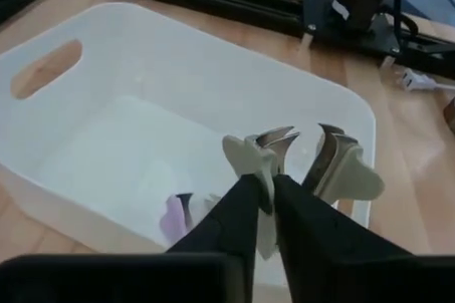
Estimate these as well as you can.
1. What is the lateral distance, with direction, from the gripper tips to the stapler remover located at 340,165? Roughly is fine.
Right by 3 centimeters.
